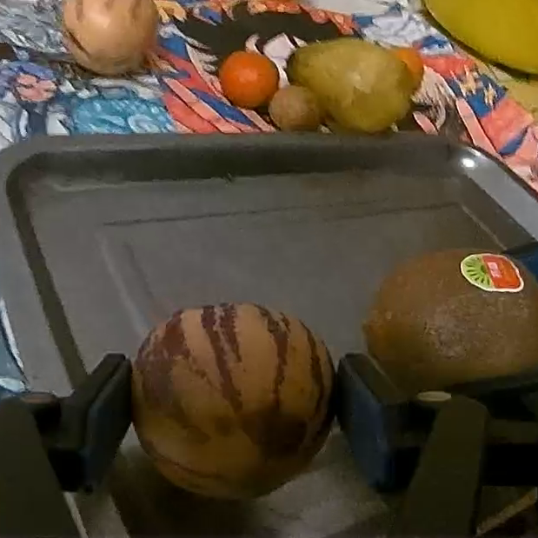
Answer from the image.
Input: Before I do anything, I need to know how wide the striped round fruit at (230, 385) is. Use cm.
Output: 4.4 centimeters.
Input: From this vantage point, how far off is the grey metal tray, in cm?
Output: 24.9 centimeters.
Input: Need the farther of the striped round fruit at (230, 385) and the sticker at (487, 271) from the camera.
Output: The sticker.
